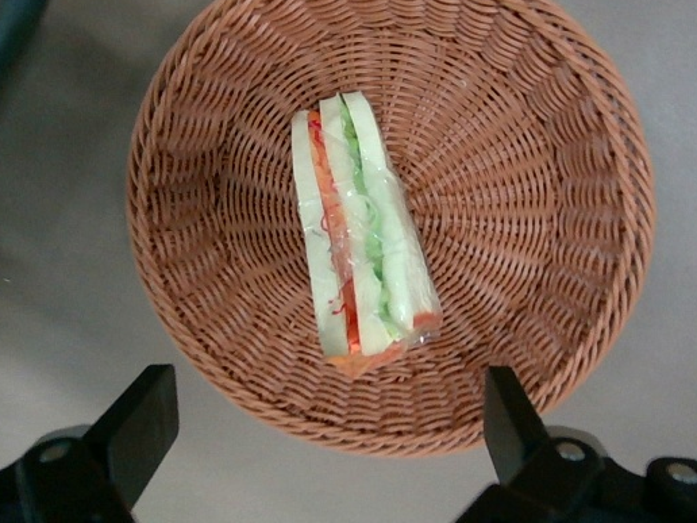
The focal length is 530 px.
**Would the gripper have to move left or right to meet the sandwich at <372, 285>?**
right

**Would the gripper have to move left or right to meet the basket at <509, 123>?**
right

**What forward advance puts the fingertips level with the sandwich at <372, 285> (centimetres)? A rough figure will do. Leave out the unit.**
7

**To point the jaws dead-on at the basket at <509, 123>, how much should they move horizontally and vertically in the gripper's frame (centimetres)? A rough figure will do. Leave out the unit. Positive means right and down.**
[9, -8]

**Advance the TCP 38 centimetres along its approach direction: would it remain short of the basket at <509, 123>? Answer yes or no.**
No.

